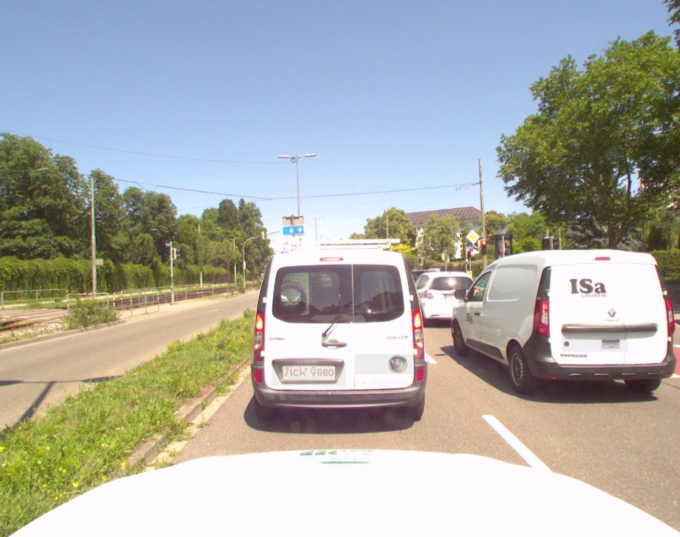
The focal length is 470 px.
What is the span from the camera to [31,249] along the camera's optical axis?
41157mm

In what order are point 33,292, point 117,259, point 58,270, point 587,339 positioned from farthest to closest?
point 117,259
point 58,270
point 33,292
point 587,339

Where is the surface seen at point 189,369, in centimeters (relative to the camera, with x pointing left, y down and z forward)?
(214, 142, 663)

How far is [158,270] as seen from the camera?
58.2 meters

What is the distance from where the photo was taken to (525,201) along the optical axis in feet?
152

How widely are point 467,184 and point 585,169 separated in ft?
28.5

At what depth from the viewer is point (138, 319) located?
18042mm

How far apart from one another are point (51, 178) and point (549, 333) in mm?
44134

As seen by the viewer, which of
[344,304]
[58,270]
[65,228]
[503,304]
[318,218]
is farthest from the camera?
[318,218]

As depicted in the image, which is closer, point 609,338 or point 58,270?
point 609,338

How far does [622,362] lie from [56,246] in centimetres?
4499

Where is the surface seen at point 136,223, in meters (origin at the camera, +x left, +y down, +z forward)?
(28.99, -6.28, 66.72)

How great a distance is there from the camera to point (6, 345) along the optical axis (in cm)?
1105

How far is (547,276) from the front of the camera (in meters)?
5.51

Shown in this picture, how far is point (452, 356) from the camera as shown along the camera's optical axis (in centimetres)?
853

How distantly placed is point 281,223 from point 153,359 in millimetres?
18304

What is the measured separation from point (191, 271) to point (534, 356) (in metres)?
71.8

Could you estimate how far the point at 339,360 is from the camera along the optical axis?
4.44 meters

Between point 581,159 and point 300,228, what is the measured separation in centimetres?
2347

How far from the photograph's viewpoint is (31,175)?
39.5 meters

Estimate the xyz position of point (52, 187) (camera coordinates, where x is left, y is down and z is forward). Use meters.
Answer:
(24.89, -6.89, 40.35)

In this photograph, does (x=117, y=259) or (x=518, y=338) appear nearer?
(x=518, y=338)

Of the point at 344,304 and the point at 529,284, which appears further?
the point at 529,284
